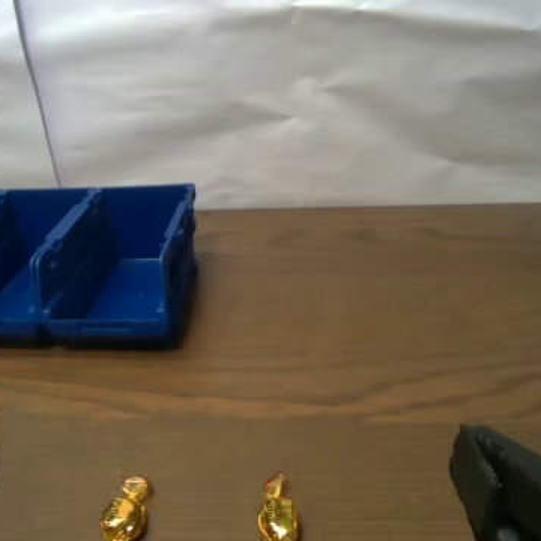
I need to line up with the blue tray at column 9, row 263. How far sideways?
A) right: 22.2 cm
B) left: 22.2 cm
B)
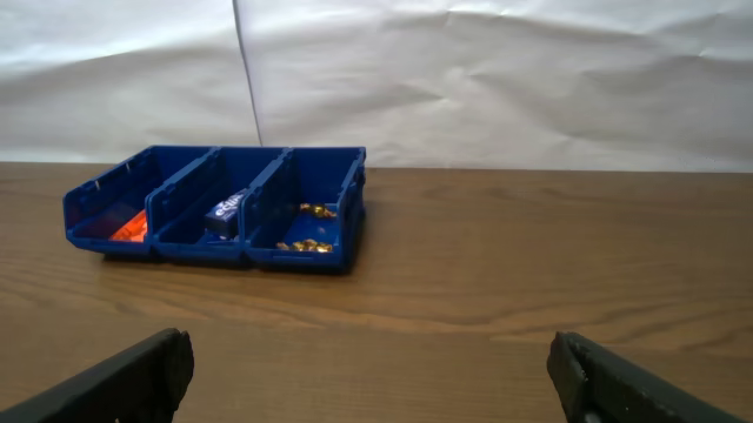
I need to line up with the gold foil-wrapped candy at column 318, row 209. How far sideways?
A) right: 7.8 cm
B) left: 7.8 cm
B)
